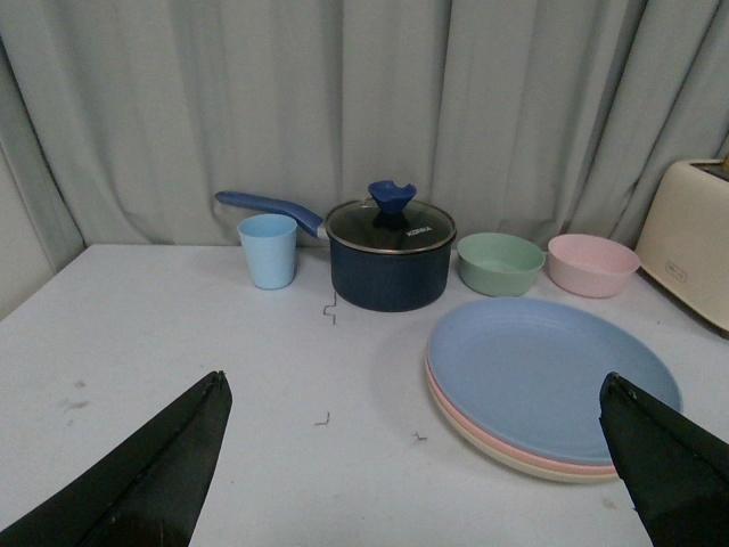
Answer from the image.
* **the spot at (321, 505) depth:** 13.5 in.
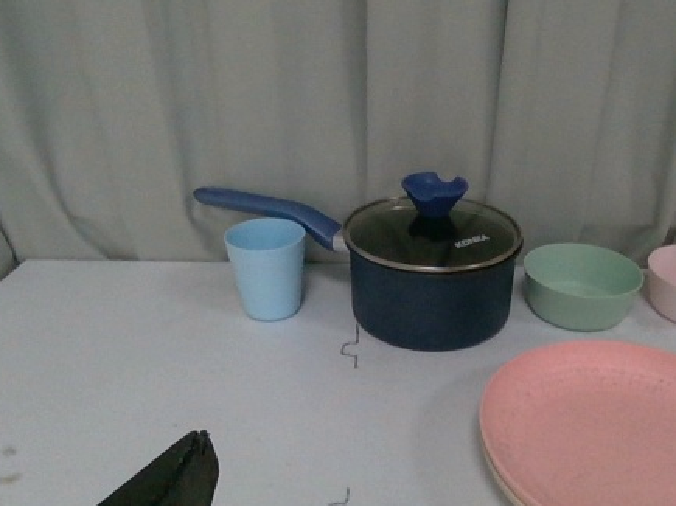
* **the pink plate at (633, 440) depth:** 17.0 in.
